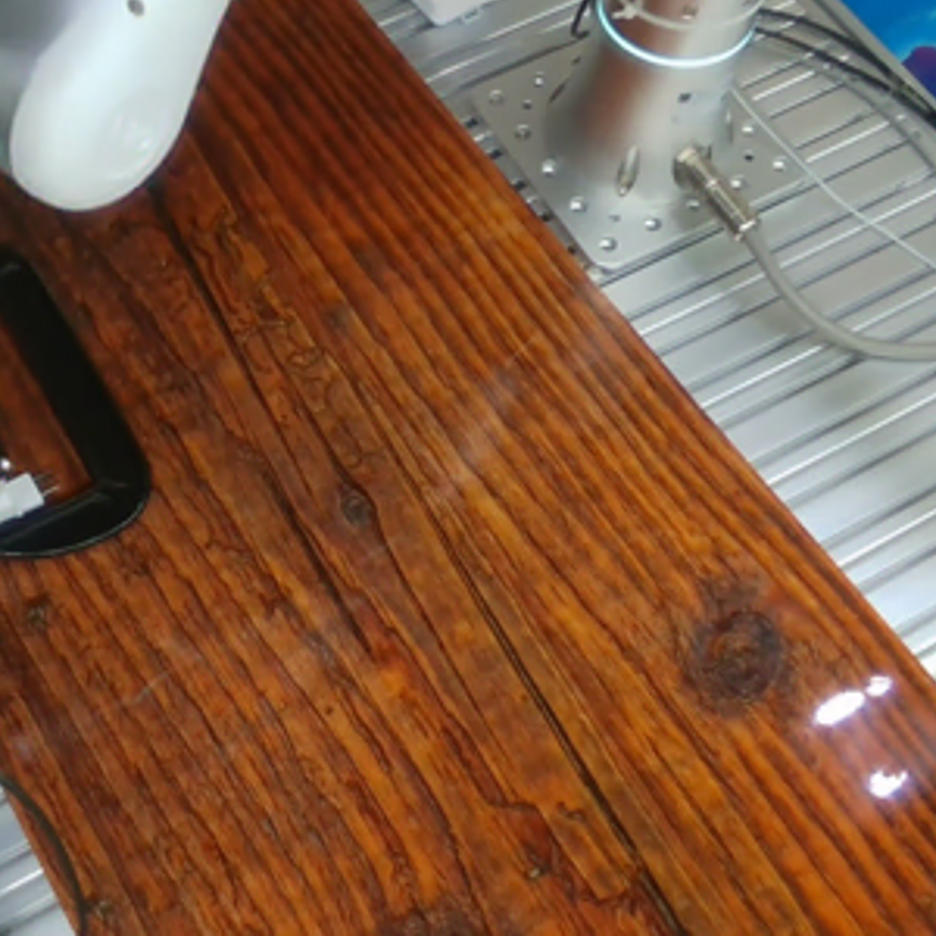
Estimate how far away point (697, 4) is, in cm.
105.3
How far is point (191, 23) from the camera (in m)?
0.626
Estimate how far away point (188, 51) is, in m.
0.634
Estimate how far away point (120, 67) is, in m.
0.608
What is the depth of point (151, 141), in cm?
65.1
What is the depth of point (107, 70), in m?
0.605
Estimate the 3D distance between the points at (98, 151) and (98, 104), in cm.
2.3
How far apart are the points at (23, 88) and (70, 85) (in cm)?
2.2
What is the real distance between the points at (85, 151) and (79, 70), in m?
0.036
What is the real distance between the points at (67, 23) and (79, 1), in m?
0.011
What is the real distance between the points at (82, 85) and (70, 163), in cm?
3.6
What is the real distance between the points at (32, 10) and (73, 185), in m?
0.076
